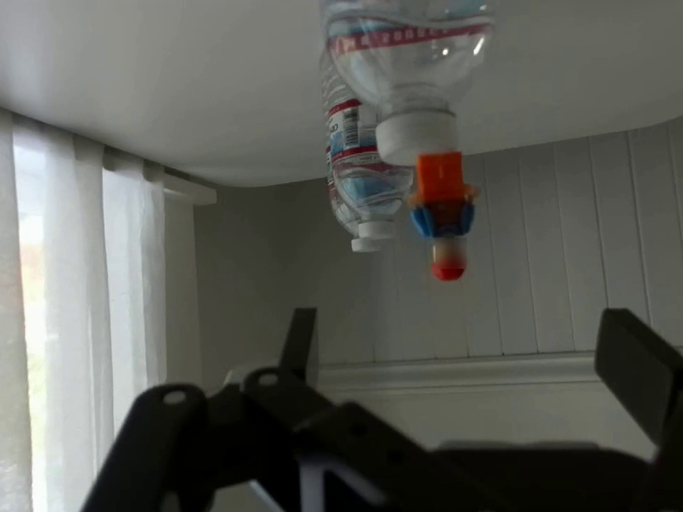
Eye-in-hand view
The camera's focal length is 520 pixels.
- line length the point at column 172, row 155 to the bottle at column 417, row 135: 696 mm
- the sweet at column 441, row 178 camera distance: 176 mm
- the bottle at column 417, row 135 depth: 172 mm
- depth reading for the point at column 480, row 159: 1206 mm
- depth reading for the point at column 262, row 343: 1275 mm
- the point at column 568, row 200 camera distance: 1137 mm
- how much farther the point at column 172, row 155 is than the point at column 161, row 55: 298 mm
